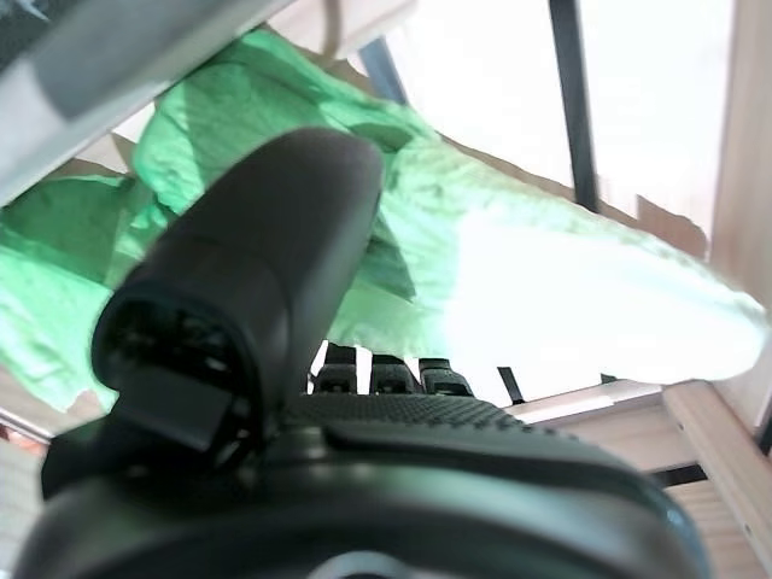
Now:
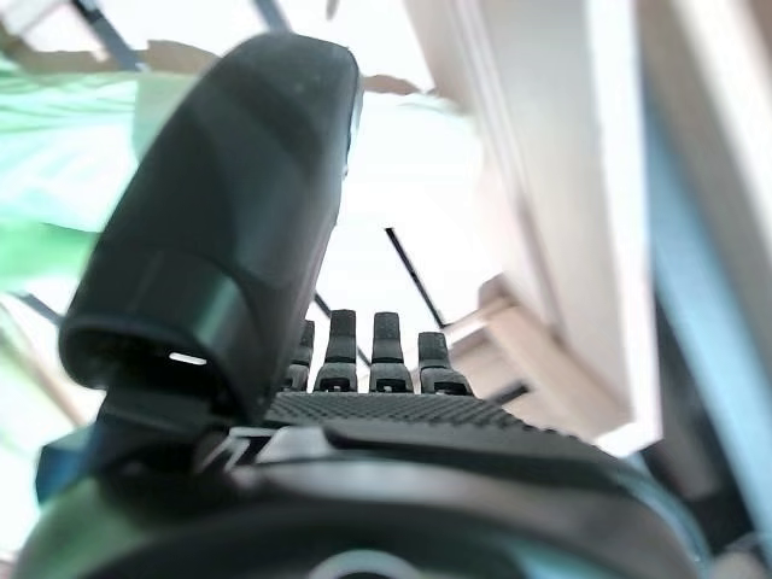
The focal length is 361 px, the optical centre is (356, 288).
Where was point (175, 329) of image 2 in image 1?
on the gripper
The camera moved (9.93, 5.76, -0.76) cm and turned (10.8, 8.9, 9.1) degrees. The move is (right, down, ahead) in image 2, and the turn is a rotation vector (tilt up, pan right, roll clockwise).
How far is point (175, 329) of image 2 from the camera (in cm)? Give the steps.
In image 1: it moves with the camera, so can't triangulate
Estimated depth: about 4.7 cm
